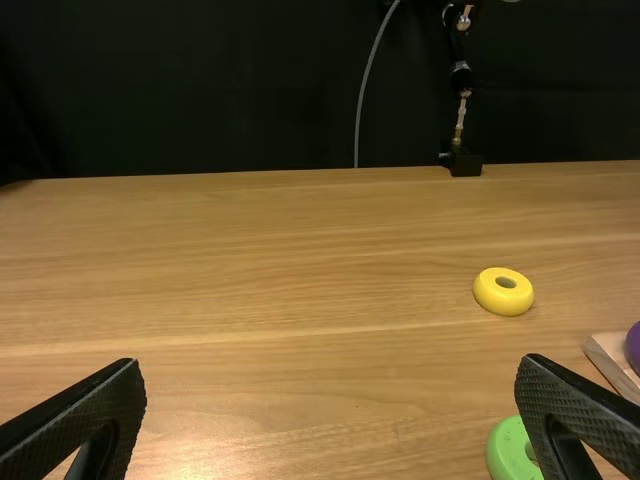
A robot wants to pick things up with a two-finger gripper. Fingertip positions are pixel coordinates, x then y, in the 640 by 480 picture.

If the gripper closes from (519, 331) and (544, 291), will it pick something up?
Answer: No

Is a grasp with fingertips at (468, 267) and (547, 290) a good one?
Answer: No

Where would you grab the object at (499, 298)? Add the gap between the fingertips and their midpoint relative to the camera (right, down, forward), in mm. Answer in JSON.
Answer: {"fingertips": [[460, 284], [544, 310]], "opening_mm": 70, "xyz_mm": [154, 52, 339]}

